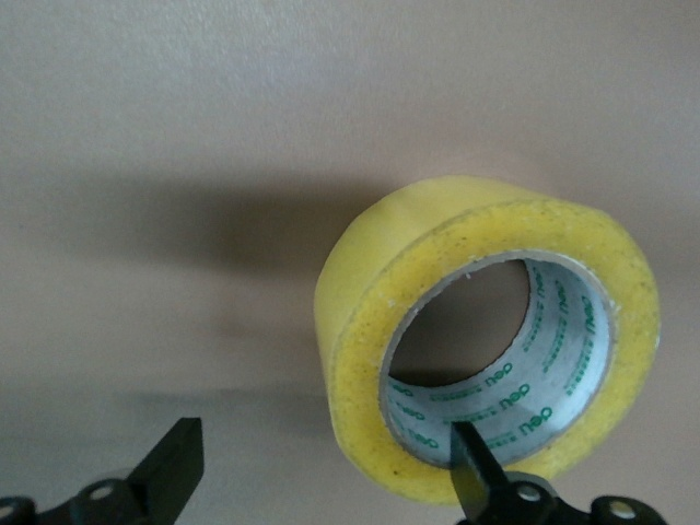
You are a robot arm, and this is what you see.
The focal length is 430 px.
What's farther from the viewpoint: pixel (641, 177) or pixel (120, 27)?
Pixel (641, 177)
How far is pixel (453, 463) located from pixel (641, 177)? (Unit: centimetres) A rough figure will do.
13 cm
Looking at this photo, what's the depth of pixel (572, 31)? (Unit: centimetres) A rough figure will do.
15 cm
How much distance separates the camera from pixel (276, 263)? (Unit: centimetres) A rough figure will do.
15 cm
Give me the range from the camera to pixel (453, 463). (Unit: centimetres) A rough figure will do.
14 cm
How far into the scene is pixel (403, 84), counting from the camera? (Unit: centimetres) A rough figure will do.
14 cm
